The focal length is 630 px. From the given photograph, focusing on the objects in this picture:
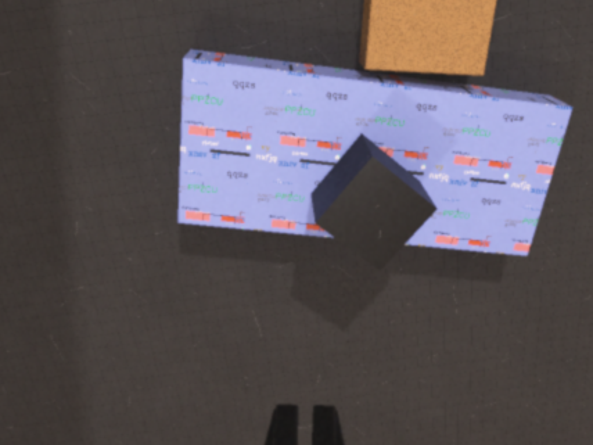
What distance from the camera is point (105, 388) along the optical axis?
19.29 inches

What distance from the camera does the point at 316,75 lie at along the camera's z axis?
1.203 feet

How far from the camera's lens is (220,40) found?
39.4cm

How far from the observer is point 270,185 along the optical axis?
1.281 feet

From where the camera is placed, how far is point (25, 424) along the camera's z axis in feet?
1.644

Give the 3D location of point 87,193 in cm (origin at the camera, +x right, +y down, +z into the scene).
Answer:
(-13.9, -1.9, 42.9)

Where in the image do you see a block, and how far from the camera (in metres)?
(370,203), 0.344 metres

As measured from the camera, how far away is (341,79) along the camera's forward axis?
0.367 meters

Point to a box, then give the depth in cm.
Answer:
[319, 112], 37.4 cm

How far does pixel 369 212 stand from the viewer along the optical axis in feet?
1.137

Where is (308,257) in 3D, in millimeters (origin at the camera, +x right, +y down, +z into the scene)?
(9, 25, 451)

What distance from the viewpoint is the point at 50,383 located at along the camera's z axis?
48.6cm
